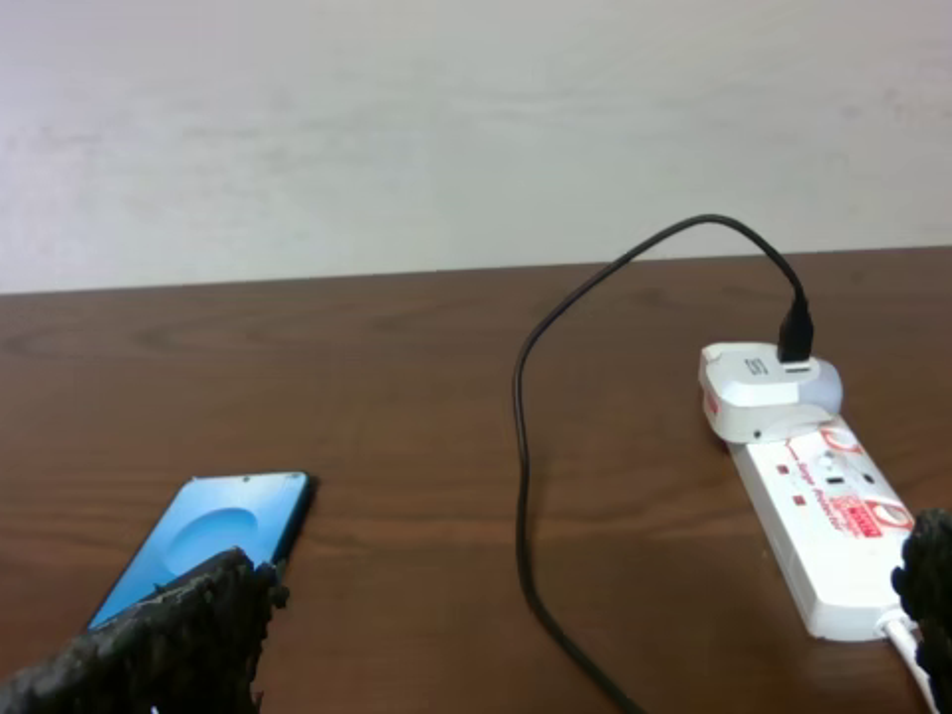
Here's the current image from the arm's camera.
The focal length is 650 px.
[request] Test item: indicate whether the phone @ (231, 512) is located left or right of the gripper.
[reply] left
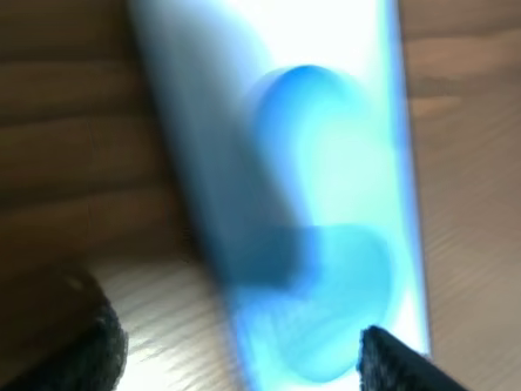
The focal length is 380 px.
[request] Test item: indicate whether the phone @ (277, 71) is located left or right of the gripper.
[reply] right
